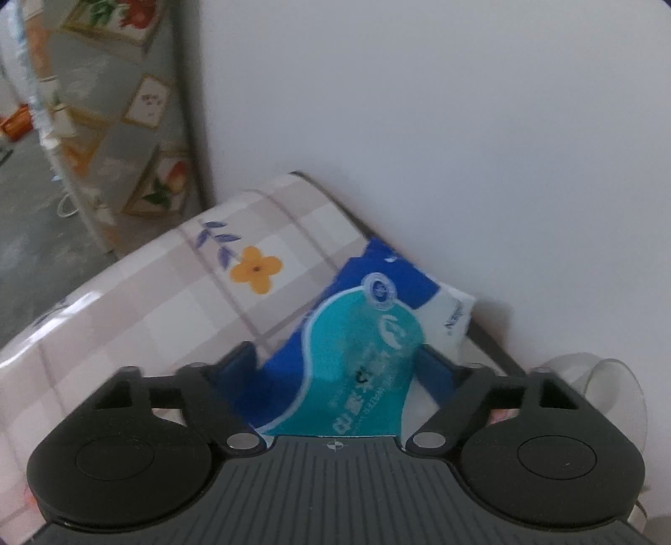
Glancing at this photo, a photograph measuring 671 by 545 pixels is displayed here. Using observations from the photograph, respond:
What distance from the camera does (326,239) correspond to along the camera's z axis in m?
0.225

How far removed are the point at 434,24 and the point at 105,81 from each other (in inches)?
12.90

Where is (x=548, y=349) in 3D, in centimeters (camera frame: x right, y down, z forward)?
(14.8, 5.0, 18.1)

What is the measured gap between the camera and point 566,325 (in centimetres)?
16.6

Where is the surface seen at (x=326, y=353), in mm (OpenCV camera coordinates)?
(-5, 35, 142)

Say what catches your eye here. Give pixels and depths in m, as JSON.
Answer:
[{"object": "patterned board", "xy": [126, 105], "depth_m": 0.265}, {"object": "checked tablecloth", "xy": [168, 302], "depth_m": 0.179}]

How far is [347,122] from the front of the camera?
8.55 inches

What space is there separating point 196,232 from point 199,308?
60mm

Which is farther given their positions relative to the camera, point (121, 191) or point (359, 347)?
point (121, 191)

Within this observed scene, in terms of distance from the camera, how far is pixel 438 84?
0.151 meters

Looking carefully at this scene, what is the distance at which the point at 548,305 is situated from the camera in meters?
0.172

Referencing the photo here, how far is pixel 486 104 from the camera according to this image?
0.139m

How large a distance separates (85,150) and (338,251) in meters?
0.342

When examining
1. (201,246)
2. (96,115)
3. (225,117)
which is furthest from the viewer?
(225,117)

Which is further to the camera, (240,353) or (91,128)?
(91,128)

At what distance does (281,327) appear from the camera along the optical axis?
0.187 m

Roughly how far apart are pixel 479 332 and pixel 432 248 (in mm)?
72

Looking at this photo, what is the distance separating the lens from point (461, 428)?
0.214ft
